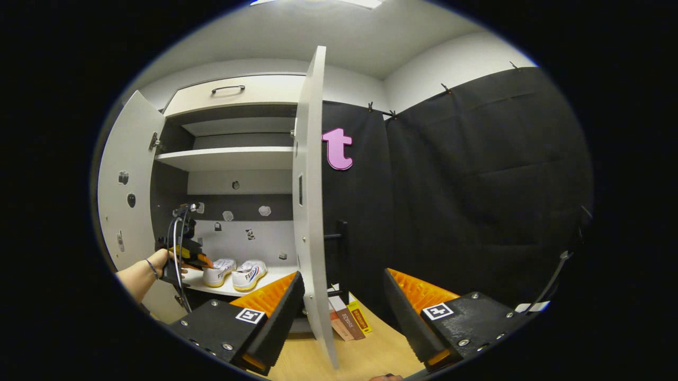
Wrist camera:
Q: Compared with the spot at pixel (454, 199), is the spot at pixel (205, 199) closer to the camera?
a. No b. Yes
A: b
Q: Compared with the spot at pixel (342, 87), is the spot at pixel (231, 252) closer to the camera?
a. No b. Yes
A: b
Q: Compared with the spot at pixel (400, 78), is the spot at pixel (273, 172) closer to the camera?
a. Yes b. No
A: a
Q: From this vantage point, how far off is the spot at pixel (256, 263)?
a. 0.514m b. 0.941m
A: a
